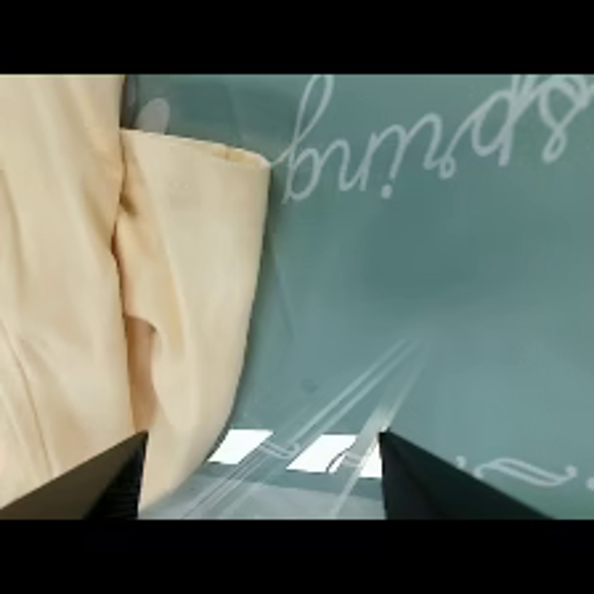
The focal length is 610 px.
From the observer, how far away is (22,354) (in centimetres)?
24.8

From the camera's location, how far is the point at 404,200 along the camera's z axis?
0.189m

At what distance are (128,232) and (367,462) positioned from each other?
132 mm

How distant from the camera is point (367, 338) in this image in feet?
0.713

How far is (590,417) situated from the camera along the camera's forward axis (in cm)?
18.1

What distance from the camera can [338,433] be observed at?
24.3 cm

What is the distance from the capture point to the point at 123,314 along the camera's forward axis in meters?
0.247

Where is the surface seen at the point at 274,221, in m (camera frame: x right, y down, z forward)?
(0.006, -0.040, 0.221)

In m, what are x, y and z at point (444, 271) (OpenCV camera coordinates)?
(0.058, -0.018, 0.190)

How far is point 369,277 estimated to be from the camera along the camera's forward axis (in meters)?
0.207

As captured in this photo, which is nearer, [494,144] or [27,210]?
[494,144]

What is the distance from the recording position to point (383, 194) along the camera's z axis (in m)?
0.192

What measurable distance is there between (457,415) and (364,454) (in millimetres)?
45

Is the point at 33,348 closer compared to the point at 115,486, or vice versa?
the point at 115,486

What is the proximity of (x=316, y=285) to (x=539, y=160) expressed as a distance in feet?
0.278

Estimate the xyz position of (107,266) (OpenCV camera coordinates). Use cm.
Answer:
(-5.9, -2.5, 23.8)

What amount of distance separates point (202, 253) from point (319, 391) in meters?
0.071

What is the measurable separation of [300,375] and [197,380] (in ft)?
0.135

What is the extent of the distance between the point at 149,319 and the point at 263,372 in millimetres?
52

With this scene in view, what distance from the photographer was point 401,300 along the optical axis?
0.203 m

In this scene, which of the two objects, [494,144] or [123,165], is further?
[123,165]
